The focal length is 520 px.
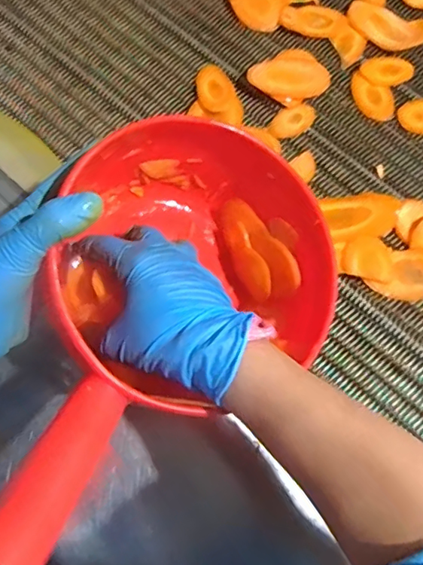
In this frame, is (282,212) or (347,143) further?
(347,143)

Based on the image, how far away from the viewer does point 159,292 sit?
312 millimetres

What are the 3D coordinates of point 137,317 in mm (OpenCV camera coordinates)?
(-44, 21, 311)

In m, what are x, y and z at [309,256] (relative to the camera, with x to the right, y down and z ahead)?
(0.072, -0.019, 0.389)

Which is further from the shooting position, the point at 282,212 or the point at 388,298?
the point at 388,298

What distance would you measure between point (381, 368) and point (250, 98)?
309mm

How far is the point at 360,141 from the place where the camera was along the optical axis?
56.2cm

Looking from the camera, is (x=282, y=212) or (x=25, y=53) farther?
(x=25, y=53)

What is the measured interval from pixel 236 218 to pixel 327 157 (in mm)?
172

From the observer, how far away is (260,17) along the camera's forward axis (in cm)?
59.1

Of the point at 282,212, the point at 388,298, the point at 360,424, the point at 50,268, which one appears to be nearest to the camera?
the point at 360,424

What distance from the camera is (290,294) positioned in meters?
0.406

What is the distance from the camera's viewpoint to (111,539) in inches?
18.02

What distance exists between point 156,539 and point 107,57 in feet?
1.612

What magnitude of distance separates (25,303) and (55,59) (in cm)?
37.4

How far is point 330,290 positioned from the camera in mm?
364

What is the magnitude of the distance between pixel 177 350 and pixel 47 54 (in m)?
0.438

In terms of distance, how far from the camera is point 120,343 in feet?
1.029

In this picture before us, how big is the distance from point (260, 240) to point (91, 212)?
16.5 cm

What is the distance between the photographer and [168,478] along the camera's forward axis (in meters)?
0.472

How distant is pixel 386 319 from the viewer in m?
0.505

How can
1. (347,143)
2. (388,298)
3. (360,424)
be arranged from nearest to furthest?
(360,424), (388,298), (347,143)

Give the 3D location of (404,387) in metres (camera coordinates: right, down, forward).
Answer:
(0.177, 0.096, 0.493)
